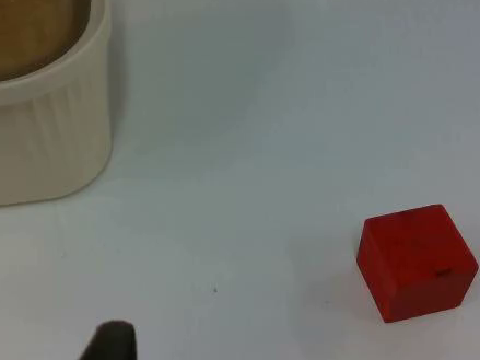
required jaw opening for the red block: 2.6 inches
